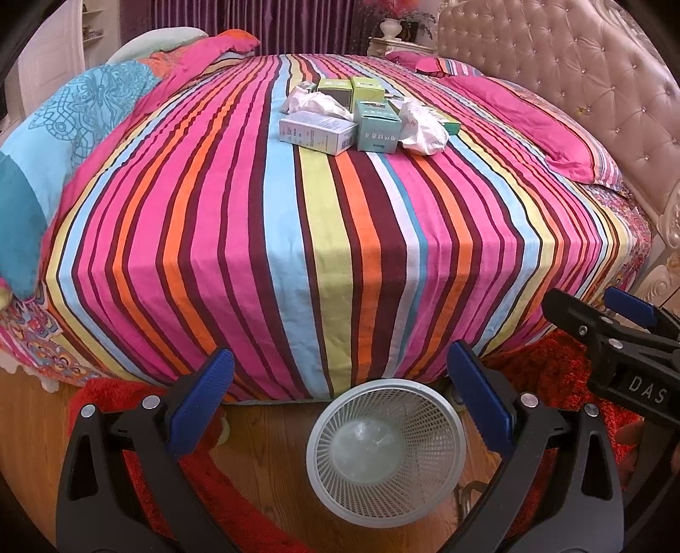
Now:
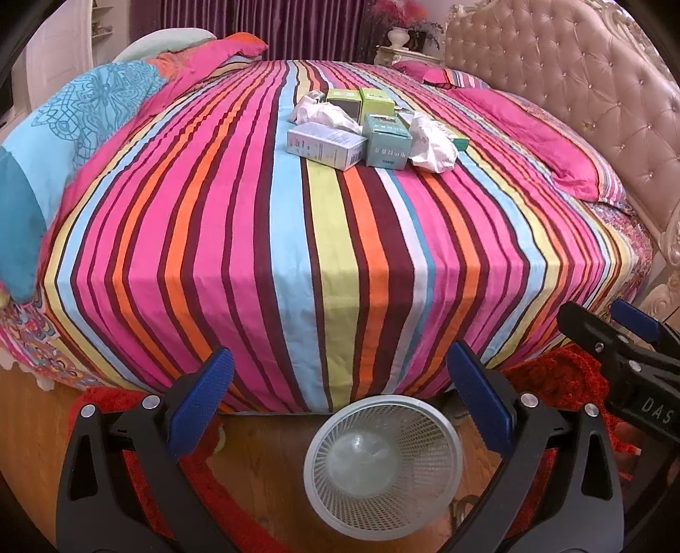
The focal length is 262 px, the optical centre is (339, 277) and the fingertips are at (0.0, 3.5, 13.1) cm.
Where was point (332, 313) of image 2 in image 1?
[327, 292]
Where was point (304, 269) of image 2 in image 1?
[297, 248]
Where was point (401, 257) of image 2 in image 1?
[393, 235]
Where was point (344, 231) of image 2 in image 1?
[336, 212]
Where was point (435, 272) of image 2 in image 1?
[428, 249]
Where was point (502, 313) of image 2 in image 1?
[498, 292]
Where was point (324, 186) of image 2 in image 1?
[317, 171]
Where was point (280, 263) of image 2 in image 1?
[274, 243]
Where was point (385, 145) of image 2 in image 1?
[375, 129]
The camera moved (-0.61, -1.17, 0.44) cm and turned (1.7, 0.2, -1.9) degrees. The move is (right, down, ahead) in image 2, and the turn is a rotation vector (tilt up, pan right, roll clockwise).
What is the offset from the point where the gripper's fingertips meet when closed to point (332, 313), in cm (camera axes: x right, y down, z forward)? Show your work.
In image 1: (327, 292)
Lens distortion: small
Corrected for the turn = (327, 292) rotated by (-1.7, -0.2, 1.9) degrees = (325, 299)
Shift in y = 299 - 313 = -14 px
Pixels from centre = 299 - 277 = 22 px
Depth = (focal length * move down - pixels from centre * move ahead) / shift = (262 * (-1.17) - 22 * 0.44) / (-14) = (-306.54 - 9.68) / (-14) = -316.22 / (-14) = 22.6 cm
Right of the camera = (x - centre x) * depth / focal length = (332 - 339) * 22.6 / 262 = -0.6 cm
Down from the camera = (y - centre y) * depth / focal length = (313 - 277) * 22.6 / 262 = 3.1 cm
Offset = (right, down, depth) - fingertips = (-0.6, 3.1, 22.6) - (0.0, 3.5, 13.1) = (-0.6, -0.4, 9.5) cm
Between the fingers? no
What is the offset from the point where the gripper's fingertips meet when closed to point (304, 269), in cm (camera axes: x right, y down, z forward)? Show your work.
In image 1: (297, 248)
Lens distortion: small
Corrected for the turn = (297, 248) rotated by (-1.7, -0.2, 1.9) degrees = (297, 254)
Shift in y = 254 - 269 = -15 px
Pixels from centre = 254 - 277 = -23 px
Depth = (focal length * move down - pixels from centre * move ahead) / shift = (262 * (-1.17) - (-23) * 0.44) / (-15) = (-306.54 - (-10.12)) / (-15) = -296.42 / (-15) = 19.8 cm
Right of the camera = (x - centre x) * depth / focal length = (304 - 339) * 19.8 / 262 = -2.6 cm
Down from the camera = (y - centre y) * depth / focal length = (269 - 277) * 19.8 / 262 = -0.6 cm
Offset = (right, down, depth) - fingertips = (-2.6, -0.6, 19.8) - (0.0, 3.5, 13.1) = (-2.6, -4.1, 6.7) cm
Between the fingers? no
